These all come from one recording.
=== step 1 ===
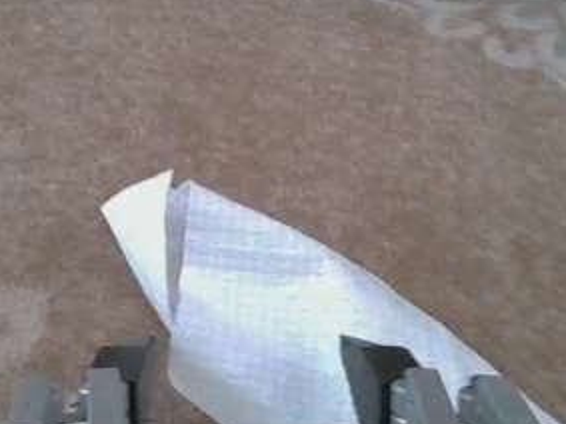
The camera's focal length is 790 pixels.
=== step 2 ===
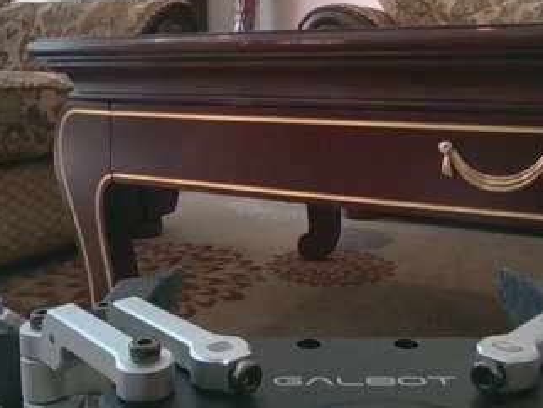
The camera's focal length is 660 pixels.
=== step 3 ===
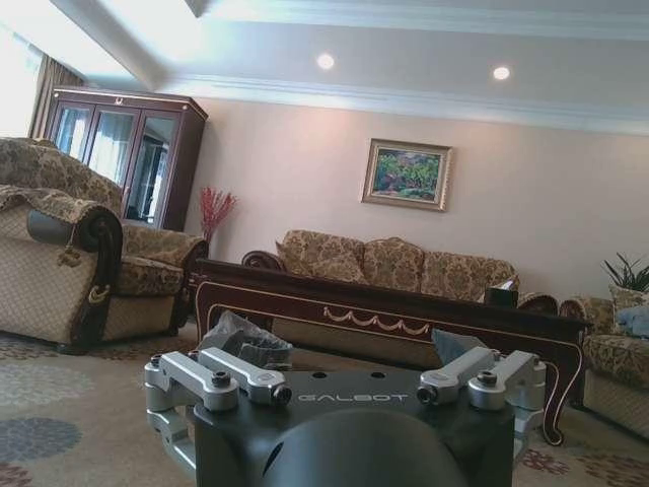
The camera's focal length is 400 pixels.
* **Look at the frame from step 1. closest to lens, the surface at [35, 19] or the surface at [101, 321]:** the surface at [101, 321]
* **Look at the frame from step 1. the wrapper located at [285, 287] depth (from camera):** 0.241m
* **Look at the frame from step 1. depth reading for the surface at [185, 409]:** 0.250m
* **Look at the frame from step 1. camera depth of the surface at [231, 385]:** 0.232m
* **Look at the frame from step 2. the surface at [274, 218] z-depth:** 2.080m
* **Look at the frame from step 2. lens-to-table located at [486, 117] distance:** 0.688m
